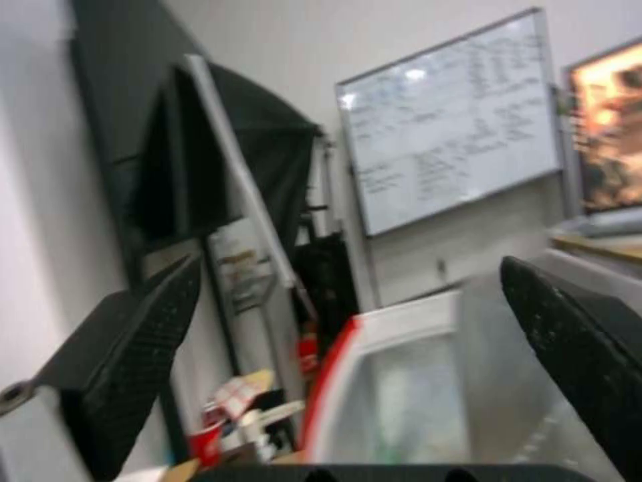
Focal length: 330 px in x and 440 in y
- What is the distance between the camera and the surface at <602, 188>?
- Looks like 1.02 m.
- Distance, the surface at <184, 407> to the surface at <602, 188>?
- Somewhere around 1.41 m.
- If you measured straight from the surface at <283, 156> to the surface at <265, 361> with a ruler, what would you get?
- Looks like 0.91 m.
